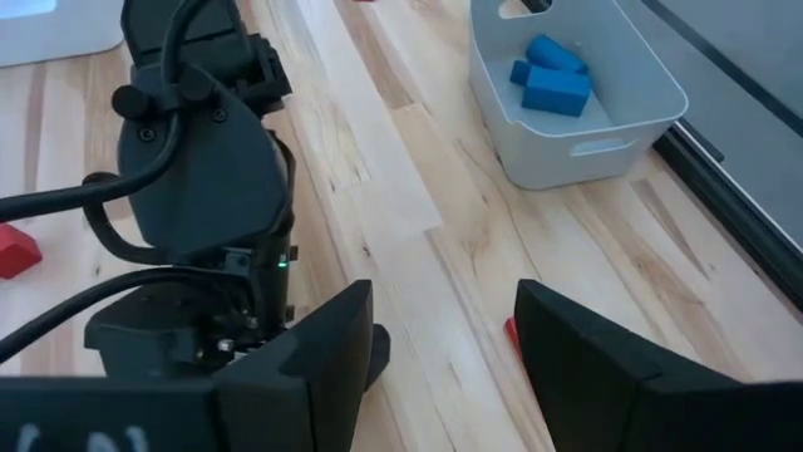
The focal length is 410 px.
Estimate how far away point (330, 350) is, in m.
0.068
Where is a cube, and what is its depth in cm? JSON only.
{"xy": [520, 73], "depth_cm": 43.1}
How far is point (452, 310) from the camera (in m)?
0.323
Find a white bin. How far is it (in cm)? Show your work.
Location: (558, 150)
Edges: (476, 94), (684, 94)
Size in pixels = 684 - 476 = 208 px
Real size ≈ 17.6 cm
Distance from the camera = focal length * real size / size in pixels = 410 * 17.6 / 208 = 34.7 cm
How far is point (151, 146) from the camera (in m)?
0.161
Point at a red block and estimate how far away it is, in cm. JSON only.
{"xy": [20, 255], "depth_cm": 34.1}
